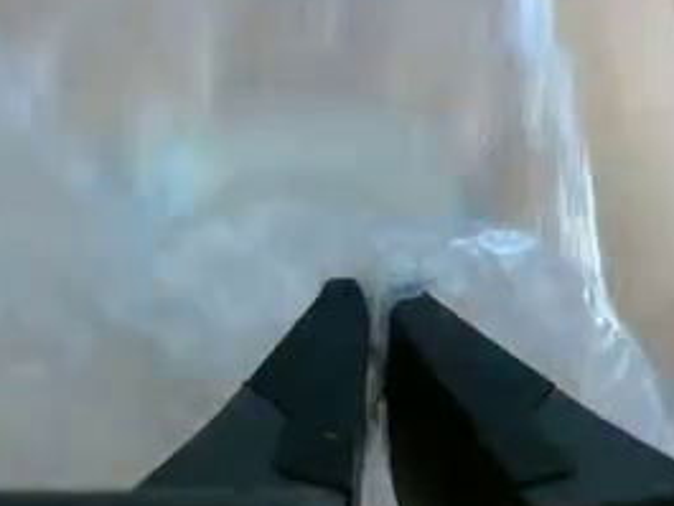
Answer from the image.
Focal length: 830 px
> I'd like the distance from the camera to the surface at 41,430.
0.266 m
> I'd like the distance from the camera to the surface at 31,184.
0.303 m
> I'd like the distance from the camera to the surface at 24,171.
0.305 m
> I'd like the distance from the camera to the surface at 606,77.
0.410 m
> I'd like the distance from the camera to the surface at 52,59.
0.332 m
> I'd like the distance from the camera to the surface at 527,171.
0.367 m
